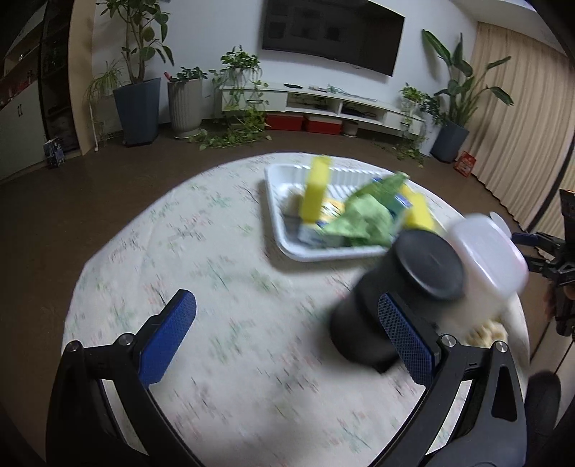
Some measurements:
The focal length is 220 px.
depth order the point at (372, 48) vs the point at (128, 253) - farther:
The point at (372, 48).
the point at (349, 66) ↔ the point at (148, 148) distance:
1.94 metres.
the point at (183, 287) z distance from camera:
0.21 metres.
the point at (349, 66) z-depth:
1.65 metres.
depth at the point at (316, 359):
0.17 metres.
depth at the point at (268, 93):
1.46 metres.
